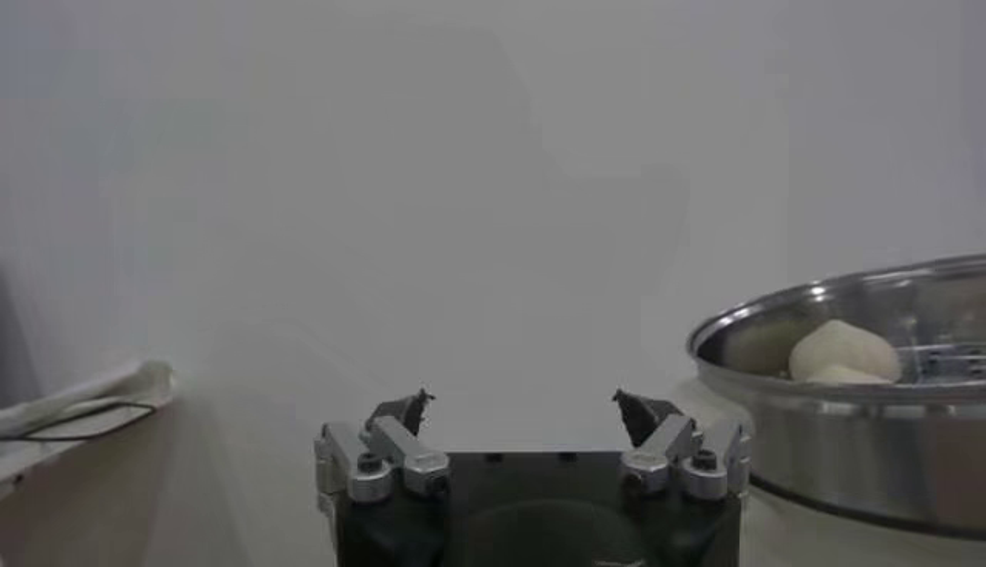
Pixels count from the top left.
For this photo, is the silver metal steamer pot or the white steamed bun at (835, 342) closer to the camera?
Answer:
the silver metal steamer pot
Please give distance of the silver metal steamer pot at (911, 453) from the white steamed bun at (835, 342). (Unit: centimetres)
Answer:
around 17.9 cm
